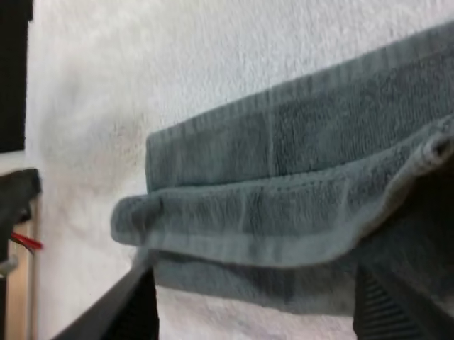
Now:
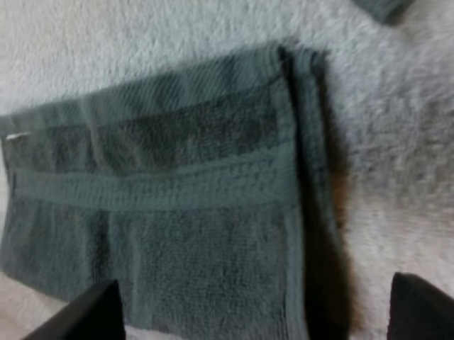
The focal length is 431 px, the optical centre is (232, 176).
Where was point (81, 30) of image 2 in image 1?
[257, 35]
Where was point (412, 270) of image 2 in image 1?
out of view
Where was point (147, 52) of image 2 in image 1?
[333, 41]
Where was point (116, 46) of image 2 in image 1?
[297, 41]
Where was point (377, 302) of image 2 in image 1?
out of view
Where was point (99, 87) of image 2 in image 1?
[271, 83]
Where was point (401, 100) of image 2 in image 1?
out of view
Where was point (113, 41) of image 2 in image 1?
[294, 38]
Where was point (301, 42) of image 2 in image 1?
out of view
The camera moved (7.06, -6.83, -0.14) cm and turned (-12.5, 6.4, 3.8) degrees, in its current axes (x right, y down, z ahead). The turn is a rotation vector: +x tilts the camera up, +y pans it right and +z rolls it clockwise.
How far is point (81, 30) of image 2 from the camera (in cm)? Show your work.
Same point in image 1: (257, 35)
Lens distortion: small
Without the rotation = (257, 35) rotated by (12.5, -6.4, -3.8) degrees = (195, -79)
Shift in x = 195 - 81 = 114 px
Pixels from centre = 195 - 232 = -37 px
Depth = (focal length * move right - pixels from centre * move ahead) / shift = (431 * 7.06 - (-37) * (-0.14)) / 114 = (3042.86 - 5.18) / 114 = 3037.68 / 114 = 26.6 cm
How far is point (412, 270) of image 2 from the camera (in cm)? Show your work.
Same point in image 1: out of view, so can't triangulate
Estimated depth: about 16.6 cm
